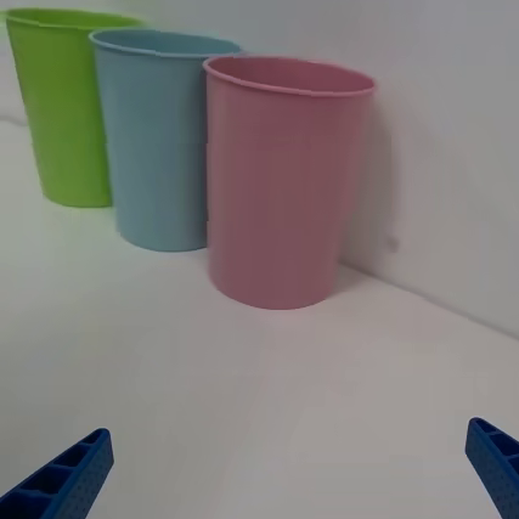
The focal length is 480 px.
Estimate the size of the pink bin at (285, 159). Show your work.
Physical size ≈ 26.6 cm
Opposite edges: (289, 58), (289, 308)
Size in pixels = 308 - 58 = 250 px
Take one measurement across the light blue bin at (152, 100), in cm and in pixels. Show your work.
Physical size ≈ 26.1 cm
Opposite edges: (137, 245), (166, 32)
Size in pixels = √((166 - 137)² + (245 - 32)²) = 215 px
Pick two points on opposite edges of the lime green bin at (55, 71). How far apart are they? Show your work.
Physical size ≈ 25.8 cm
Opposite edges: (53, 200), (74, 12)
Size in pixels = √((74 - 53)² + (200 - 12)²) = 189 px
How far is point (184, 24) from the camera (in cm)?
59.6
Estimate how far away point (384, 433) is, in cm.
38.6
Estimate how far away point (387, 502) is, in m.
0.335
